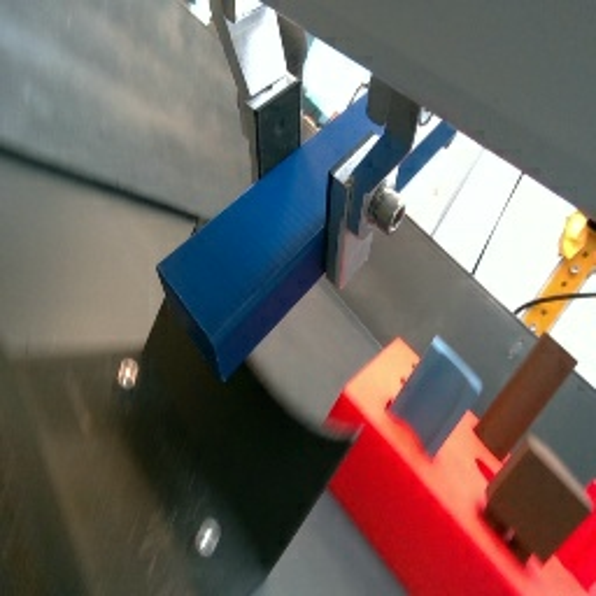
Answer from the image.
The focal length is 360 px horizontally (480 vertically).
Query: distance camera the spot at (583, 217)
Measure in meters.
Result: 0.512 meters.
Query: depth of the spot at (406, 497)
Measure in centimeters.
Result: 22.5 centimeters.
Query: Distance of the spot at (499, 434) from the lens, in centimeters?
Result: 35.0 centimeters.
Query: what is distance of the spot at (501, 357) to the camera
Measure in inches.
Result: 19.7 inches.
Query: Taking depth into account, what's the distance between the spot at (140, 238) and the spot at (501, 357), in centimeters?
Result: 47.3 centimeters.
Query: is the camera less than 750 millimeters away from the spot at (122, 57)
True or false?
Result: True.
